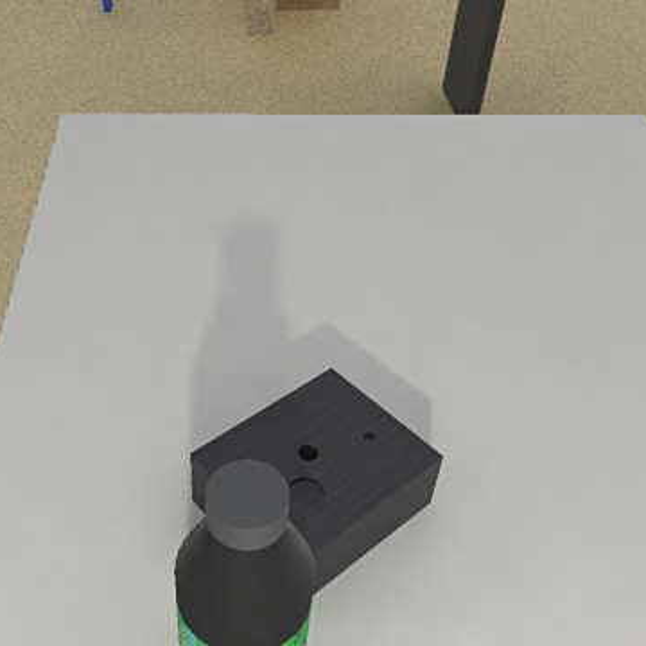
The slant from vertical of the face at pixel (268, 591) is 25 degrees.
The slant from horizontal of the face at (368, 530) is 90 degrees.
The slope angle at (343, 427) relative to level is 0 degrees.
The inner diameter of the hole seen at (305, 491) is 0.020 m.
